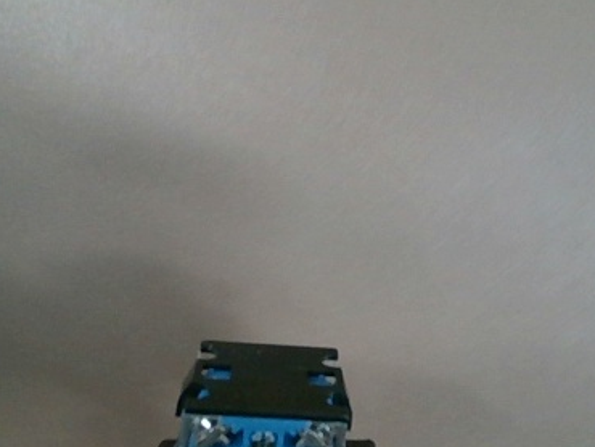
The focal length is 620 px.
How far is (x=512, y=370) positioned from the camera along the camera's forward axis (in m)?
0.220

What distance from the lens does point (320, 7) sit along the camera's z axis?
21.8cm

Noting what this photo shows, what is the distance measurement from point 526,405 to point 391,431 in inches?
1.95

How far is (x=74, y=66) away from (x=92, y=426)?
0.432 ft

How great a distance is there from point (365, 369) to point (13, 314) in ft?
0.430

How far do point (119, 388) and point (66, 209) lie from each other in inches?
2.69

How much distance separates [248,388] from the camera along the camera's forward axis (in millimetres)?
133

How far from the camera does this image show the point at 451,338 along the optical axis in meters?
0.221

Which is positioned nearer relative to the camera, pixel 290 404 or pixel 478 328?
pixel 290 404

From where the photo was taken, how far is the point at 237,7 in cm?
22.0

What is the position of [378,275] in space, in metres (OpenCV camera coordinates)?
(0.029, 0.019, 0.221)

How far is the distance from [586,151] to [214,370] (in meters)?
0.151

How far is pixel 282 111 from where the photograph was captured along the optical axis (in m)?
0.221

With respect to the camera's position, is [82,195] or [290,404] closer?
[290,404]

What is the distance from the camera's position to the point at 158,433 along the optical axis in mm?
229

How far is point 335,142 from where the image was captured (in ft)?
0.722

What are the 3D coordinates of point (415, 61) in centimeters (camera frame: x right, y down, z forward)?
(4.1, -5.6, 21.7)

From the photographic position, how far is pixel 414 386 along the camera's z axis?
0.223 meters

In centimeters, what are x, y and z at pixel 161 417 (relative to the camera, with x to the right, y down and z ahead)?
(-5.0, 7.2, 22.8)

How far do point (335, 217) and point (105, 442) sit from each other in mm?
120
